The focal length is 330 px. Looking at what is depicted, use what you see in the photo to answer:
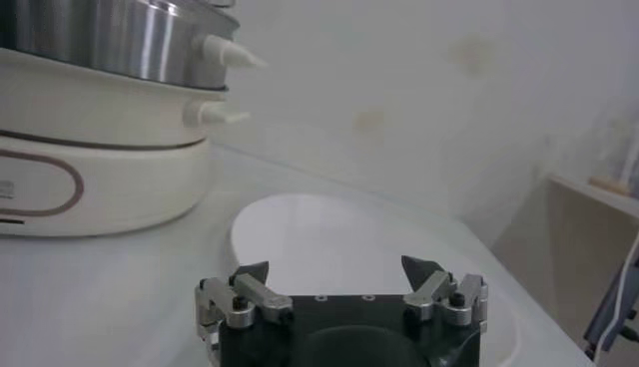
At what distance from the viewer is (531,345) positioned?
34.6 cm

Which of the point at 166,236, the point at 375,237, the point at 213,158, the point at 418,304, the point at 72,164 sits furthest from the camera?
the point at 213,158

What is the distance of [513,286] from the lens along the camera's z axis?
1.554 feet

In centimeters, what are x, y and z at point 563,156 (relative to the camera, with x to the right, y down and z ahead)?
(50.2, -7.0, 67.7)

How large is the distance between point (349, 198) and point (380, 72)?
25.4cm

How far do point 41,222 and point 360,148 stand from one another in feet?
1.743

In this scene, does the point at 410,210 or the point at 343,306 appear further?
the point at 410,210

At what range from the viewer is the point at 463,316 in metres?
0.148

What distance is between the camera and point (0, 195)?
0.808 ft

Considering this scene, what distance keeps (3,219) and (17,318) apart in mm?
92

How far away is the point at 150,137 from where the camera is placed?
0.291 m

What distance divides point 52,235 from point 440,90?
0.636 m

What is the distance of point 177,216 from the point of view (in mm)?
380

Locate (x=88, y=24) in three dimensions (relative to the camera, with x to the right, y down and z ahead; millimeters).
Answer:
(-163, -115, 227)

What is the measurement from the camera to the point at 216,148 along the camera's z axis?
672 mm

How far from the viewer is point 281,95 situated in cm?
65.6

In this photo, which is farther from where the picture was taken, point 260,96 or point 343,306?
point 260,96

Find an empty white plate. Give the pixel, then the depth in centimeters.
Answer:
[329, 240], 42.3 centimeters
